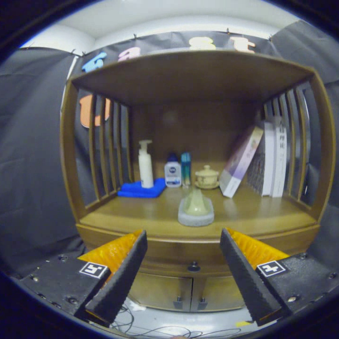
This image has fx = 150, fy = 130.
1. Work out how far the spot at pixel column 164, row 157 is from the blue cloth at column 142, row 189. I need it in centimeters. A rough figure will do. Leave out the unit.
18
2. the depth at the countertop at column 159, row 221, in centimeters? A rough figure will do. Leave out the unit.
30
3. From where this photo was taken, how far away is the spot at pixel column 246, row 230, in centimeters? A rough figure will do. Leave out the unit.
23
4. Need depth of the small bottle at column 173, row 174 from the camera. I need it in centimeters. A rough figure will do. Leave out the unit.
54
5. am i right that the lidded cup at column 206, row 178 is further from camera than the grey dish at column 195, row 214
yes
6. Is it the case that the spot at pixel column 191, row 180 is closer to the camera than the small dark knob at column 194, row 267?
no
